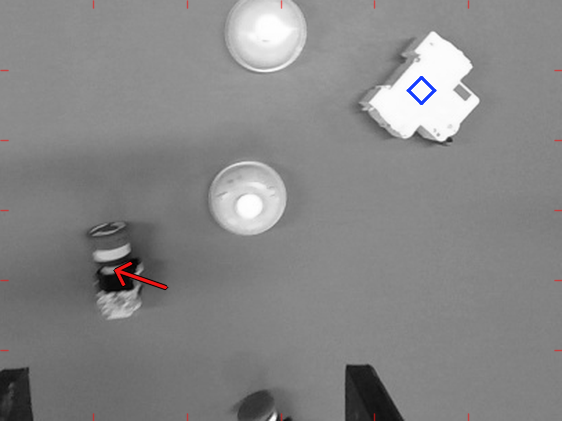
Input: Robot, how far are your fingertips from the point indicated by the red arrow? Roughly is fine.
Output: 30cm.
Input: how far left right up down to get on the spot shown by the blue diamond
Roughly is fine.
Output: 17cm right; 10cm up.
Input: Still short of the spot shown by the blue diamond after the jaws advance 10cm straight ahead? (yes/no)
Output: Yes.
